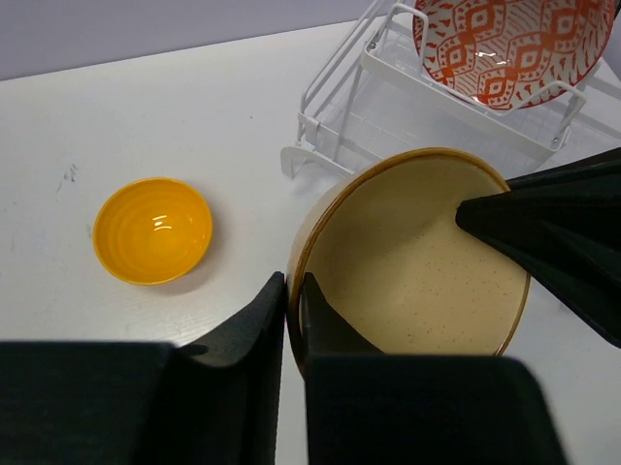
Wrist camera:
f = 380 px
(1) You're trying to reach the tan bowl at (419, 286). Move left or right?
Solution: Right
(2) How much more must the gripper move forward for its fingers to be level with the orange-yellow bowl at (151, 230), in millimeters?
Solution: 203 millimeters
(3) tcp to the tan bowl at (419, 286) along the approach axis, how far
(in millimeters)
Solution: 24 millimeters
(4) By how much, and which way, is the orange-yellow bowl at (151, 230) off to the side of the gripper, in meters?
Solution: 0.181 meters left
